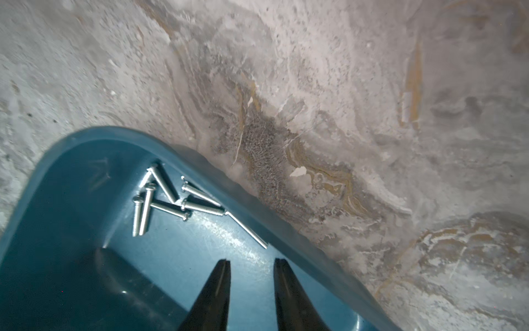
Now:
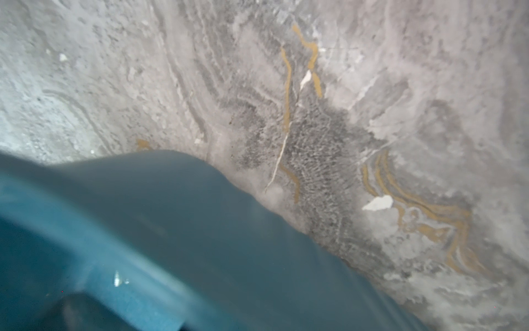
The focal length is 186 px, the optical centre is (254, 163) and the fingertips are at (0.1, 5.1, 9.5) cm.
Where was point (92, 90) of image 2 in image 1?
[128, 110]
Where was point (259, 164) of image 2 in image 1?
[227, 151]
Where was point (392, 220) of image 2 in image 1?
[308, 182]
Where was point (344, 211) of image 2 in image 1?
[279, 177]
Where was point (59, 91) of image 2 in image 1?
[108, 112]
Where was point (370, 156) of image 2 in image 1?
[289, 143]
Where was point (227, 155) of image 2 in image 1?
[208, 146]
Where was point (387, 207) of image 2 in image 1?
[304, 174]
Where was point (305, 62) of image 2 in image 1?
[249, 92]
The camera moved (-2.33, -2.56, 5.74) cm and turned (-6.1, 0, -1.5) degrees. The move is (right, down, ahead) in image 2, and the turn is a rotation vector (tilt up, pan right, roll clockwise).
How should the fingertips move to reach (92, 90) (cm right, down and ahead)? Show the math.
Same point in image 1: (128, 110)
Lens distortion: small
With the camera's turn undone = (128, 110) rotated by (6.1, 0, 1.5) degrees = (125, 84)
Parallax in x = 125 - 92 = 33 px
Pixels from centre = 125 - 254 = -129 px
Depth = (focal length * move right - pixels from centre * move ahead) / parallax = (186 * (-2.33) - (-129) * 5.74) / 33 = (-433.38 - (-740.46)) / 33 = 307.08 / 33 = 9.3 cm
Right of the camera: about -8.1 cm
Down from the camera: about -3.4 cm
Offset = (right, down, depth) - fingertips = (-8.1, -3.4, 9.3) - (0.1, 5.1, 9.5) = (-8.2, -8.5, -0.2) cm
Between the fingers? no
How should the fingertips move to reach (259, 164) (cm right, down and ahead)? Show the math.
Same point in image 1: (227, 151)
Lens distortion: small
With the camera's turn undone = (227, 151) rotated by (6.1, 0, 1.5) degrees = (227, 130)
Parallax in y = 130 - 164 = -34 px
Pixels from centre = 130 - 163 = -33 px
Depth = (focal length * move down - pixels from centre * move ahead) / parallax = (186 * (-2.56) - (-33) * 5.74) / (-34) = (-476.16 - (-189.42)) / (-34) = -286.74 / (-34) = 8.4 cm
Right of the camera = (x - centre x) * depth / focal length = (259 - 254) * 8.4 / 186 = 0.2 cm
Down from the camera = (y - centre y) * depth / focal length = (164 - 163) * 8.4 / 186 = 0.0 cm
Offset = (right, down, depth) - fingertips = (0.2, 0.0, 8.4) - (0.1, 5.1, 9.5) = (0.1, -5.1, -1.1) cm
Between the fingers? no
